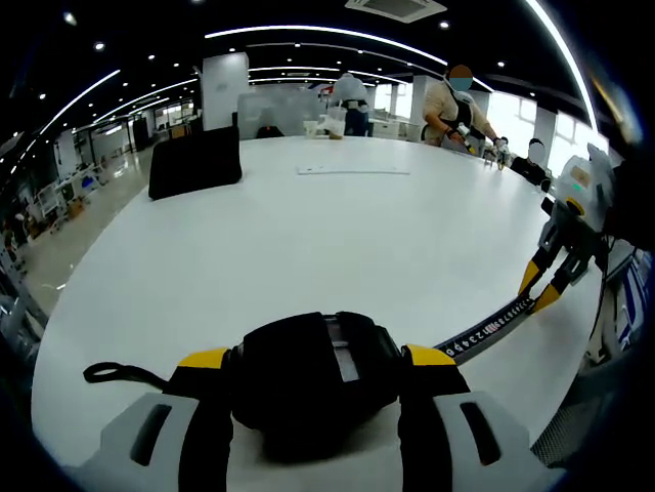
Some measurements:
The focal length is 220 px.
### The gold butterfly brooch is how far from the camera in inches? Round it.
no gold butterfly brooch in this image

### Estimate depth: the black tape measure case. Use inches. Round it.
3

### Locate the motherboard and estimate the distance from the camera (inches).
no motherboard in view

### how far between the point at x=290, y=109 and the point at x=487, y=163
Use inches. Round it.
51

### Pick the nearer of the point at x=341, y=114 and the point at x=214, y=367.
point at x=214, y=367

